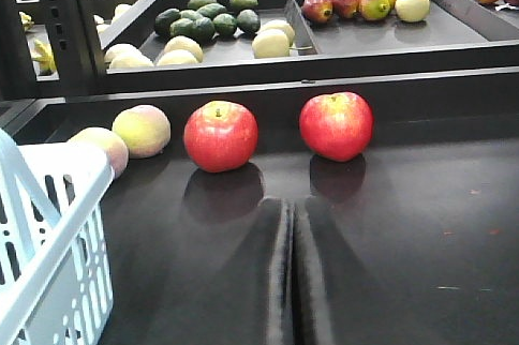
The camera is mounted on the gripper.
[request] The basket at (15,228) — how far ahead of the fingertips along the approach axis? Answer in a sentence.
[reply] In the gripper's forward direction, the gap from the tips to the basket at (15,228) measures 6.8 in.
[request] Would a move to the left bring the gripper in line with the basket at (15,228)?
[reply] Yes.
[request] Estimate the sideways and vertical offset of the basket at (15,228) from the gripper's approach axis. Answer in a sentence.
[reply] In gripper coordinates, pointing the fingers straight at the basket at (15,228) calls for a shift of 6.4 in to the left and 4.4 in down.
